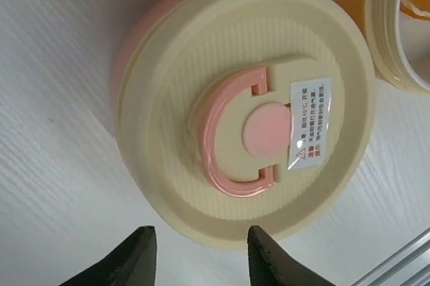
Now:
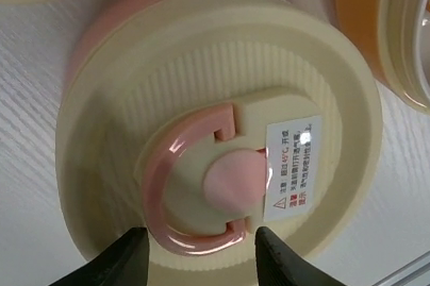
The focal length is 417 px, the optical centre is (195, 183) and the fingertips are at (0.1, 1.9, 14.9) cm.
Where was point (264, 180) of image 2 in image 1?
[289, 131]
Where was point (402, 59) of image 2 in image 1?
[386, 41]
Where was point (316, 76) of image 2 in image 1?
[324, 46]
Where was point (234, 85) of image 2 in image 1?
[264, 52]
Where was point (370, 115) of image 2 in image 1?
[367, 83]
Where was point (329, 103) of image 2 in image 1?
[335, 70]
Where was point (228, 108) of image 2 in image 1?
[261, 68]
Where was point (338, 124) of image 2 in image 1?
[342, 90]
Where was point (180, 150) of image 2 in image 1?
[225, 102]
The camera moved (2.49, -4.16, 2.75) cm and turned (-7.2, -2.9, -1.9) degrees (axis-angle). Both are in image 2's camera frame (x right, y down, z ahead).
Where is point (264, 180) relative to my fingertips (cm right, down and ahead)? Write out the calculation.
In image 1: (289, 131)
Lens distortion: small
With the camera's turn undone = (289, 131) rotated by (7.2, 2.9, 1.9) degrees = (317, 79)
Parallax in y = 79 − 180 = -101 px
Pixels from centre = 79 − 183 = -104 px
Depth = (focal length × move down − pixels from centre × move ahead) ÷ parallax = (417 × (-4.16) − (-104) × 2.75) ÷ (-101) = (-1734.72 − (-286)) ÷ (-101) = -1448.72 ÷ (-101) = 14.3 cm
Right of the camera = (x − centre x) × depth ÷ focal length = (264 − 195) × 14.3 ÷ 417 = 2.4 cm
Down from the camera = (y − centre y) × depth ÷ focal length = (180 − 183) × 14.3 ÷ 417 = -0.1 cm
Offset = (right, down, depth) − fingertips = (2.4, -0.1, 14.3) − (0.1, 1.9, 14.9) = (2.3, -2.0, -0.6) cm
Between the fingers? maybe
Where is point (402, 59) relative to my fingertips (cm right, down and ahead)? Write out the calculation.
In image 1: (386, 41)
Lens distortion: small
With the camera's turn undone = (386, 41) rotated by (7.2, 2.9, 1.9) degrees = (429, -18)
Parallax in y = -18 − 59 = -77 px
Pixels from centre = -18 − 183 = -201 px
Depth = (focal length × move down − pixels from centre × move ahead) ÷ parallax = (417 × (-4.16) − (-201) × 2.75) ÷ (-77) = (-1734.72 − (-552.75)) ÷ (-77) = -1181.97 ÷ (-77) = 15.4 cm
Right of the camera = (x − centre x) × depth ÷ focal length = (402 − 195) × 15.4 ÷ 417 = 7.6 cm
Down from the camera = (y − centre y) × depth ÷ focal length = (59 − 183) × 15.4 ÷ 417 = -4.6 cm
Offset = (right, down, depth) − fingertips = (7.6, -4.6, 15.4) − (0.1, 1.9, 14.9) = (7.5, -6.5, 0.5) cm
Between the fingers? no
